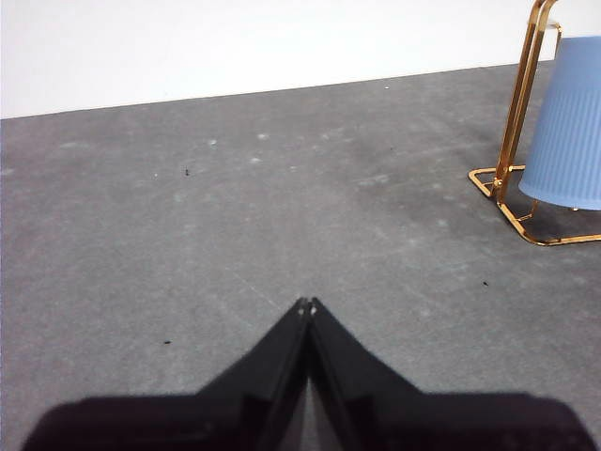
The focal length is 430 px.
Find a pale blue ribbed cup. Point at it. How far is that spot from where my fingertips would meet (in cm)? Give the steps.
Where the fingertips would meet: pixel (307, 312), depth ≈ 13.3 cm
Pale blue ribbed cup: pixel (562, 174), depth ≈ 29.2 cm
Forward = object depth - fingertip depth = 29.2 - 13.3 = 15.9 cm
Right of the fingertips ≈ 17.3 cm
Down from the fingertips ≈ -6.2 cm
Distance = √(forward² + right² + down²) = √(15.9² + 17.3² + (-6.2)²) = 24.3 cm
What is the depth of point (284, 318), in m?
0.11
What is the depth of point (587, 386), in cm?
23.2
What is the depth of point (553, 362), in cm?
24.7
